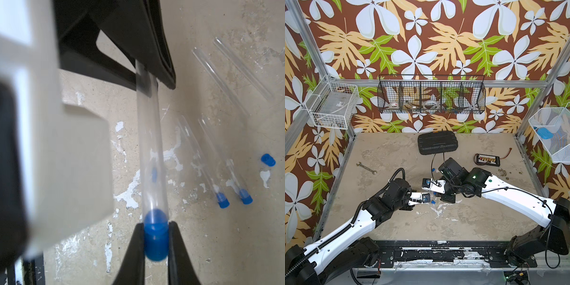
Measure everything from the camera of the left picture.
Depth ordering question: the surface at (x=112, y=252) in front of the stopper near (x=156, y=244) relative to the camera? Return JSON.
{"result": false}

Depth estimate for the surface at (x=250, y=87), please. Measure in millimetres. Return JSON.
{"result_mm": 285}

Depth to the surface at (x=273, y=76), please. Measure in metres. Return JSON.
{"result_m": 0.290}

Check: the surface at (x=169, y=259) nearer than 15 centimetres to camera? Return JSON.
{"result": true}

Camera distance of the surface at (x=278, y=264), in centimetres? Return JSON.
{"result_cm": 26.8}

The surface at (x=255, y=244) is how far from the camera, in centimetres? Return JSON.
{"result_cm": 26.7}

